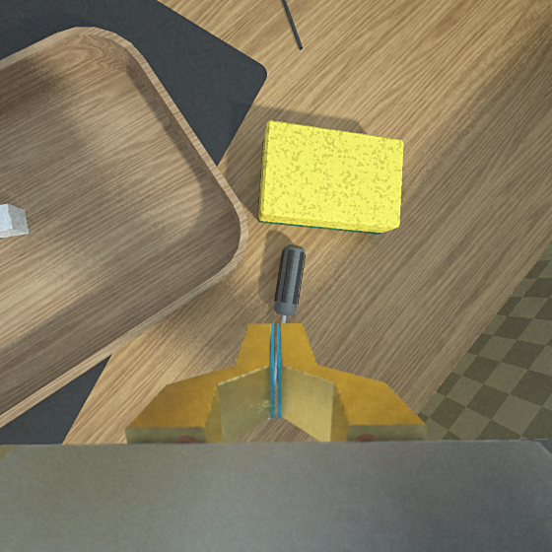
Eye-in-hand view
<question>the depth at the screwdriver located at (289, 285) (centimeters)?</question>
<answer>By my estimate, the screwdriver located at (289, 285) is 24.1 cm from the camera.</answer>
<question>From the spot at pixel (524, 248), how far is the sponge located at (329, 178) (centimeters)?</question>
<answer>The real-world distance between the spot at pixel (524, 248) and the sponge located at (329, 178) is approximately 21.3 cm.</answer>
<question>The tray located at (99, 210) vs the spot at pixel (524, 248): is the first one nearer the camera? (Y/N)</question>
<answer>Y</answer>
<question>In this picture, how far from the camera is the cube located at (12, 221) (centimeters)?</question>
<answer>In camera coordinates, the cube located at (12, 221) has a depth of 21.3 cm.</answer>
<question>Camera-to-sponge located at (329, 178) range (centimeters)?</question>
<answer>The distance between the lens and the sponge located at (329, 178) is 23.5 cm.</answer>
